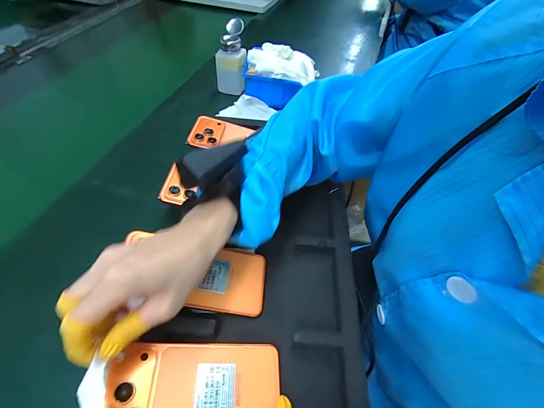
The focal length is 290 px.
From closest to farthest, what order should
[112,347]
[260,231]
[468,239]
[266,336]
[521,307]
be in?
[521,307], [468,239], [112,347], [260,231], [266,336]

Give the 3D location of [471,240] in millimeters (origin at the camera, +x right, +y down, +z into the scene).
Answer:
(135, 24, 197)

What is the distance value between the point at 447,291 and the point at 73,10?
1.207 m

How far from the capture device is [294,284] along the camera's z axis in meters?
0.349

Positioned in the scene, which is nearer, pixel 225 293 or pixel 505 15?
pixel 505 15

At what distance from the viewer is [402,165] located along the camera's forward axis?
290 mm

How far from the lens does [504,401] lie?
0.554 ft

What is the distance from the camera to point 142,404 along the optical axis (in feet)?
0.811

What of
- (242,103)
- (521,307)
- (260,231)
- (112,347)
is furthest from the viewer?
(242,103)

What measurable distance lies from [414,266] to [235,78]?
50.5 centimetres

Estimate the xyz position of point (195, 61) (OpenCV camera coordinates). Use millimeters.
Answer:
(-308, -571, 1174)

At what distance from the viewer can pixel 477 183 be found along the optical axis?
0.680ft

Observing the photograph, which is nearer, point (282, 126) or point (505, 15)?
point (505, 15)

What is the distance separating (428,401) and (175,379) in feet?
0.718

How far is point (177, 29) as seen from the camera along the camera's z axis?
1017mm

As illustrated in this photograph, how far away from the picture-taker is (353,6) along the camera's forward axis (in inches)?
46.01

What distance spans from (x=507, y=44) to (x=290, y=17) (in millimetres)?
928

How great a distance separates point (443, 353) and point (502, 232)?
0.095 meters

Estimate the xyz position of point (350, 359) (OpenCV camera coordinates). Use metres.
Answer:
(0.081, 0.159, 0.300)

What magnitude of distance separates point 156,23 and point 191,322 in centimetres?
102.8

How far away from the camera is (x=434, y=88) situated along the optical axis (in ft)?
0.789

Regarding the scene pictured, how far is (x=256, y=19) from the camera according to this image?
871mm

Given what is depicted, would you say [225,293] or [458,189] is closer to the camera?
[458,189]
